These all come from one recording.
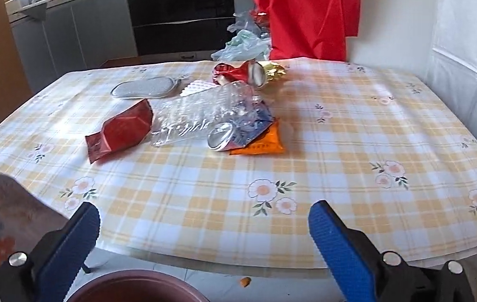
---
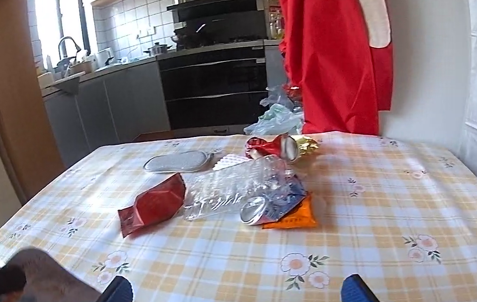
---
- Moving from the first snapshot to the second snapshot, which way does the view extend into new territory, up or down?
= up
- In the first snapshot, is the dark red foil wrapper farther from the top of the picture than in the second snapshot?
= no
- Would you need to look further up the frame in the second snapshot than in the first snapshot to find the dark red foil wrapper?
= no
